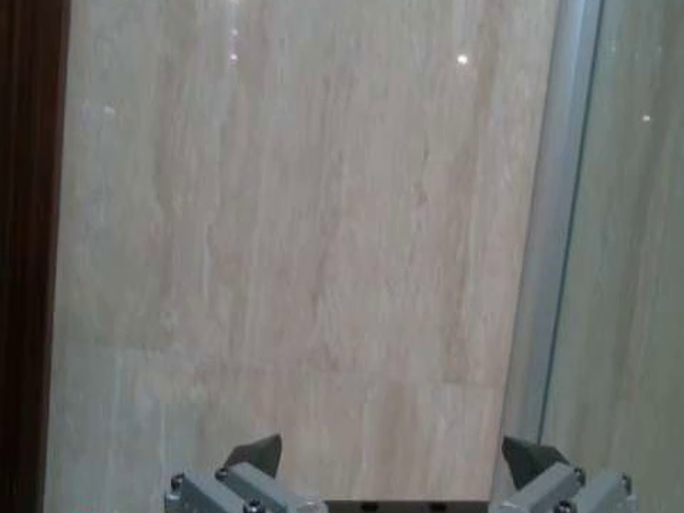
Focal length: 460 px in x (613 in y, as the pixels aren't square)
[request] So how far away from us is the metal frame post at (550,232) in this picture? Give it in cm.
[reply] 53.6 cm from the camera.
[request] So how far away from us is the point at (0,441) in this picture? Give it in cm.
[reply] 43.3 cm from the camera.
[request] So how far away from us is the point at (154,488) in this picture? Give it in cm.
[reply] 48.9 cm from the camera.
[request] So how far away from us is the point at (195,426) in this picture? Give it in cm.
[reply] 49.5 cm from the camera.
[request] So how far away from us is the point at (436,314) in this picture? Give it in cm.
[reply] 55.2 cm from the camera.
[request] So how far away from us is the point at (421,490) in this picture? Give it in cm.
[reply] 56.5 cm from the camera.
